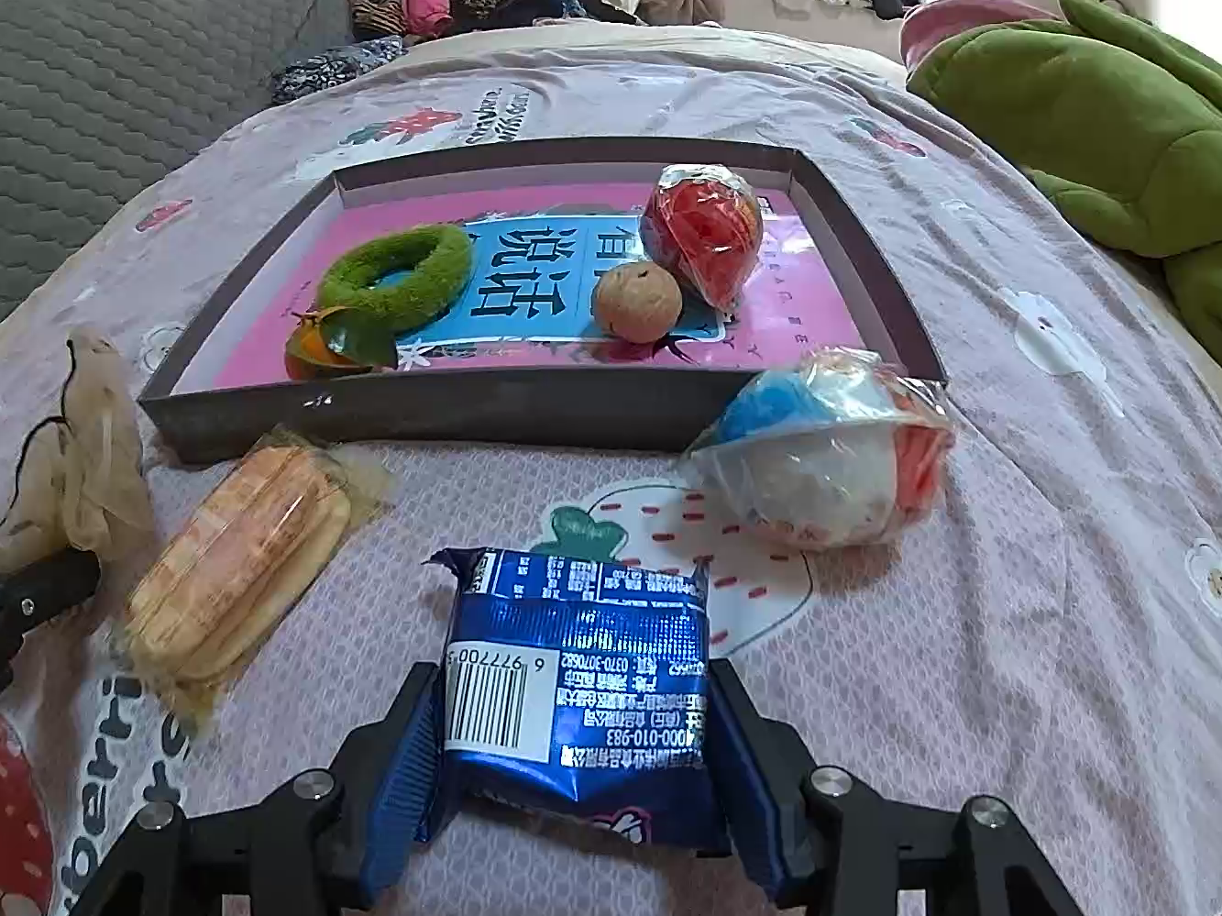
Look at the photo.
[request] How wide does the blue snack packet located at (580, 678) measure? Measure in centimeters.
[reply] I'd say 4.9 cm.
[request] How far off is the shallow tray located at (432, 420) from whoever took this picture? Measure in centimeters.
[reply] The camera is 17.2 cm from the shallow tray located at (432, 420).
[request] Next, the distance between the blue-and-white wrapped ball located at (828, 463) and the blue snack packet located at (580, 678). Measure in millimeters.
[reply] 69 mm or so.
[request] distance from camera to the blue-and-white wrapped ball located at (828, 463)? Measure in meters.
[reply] It's roughly 0.113 m from the lens.
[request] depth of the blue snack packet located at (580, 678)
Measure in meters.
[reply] It's 0.100 m away.
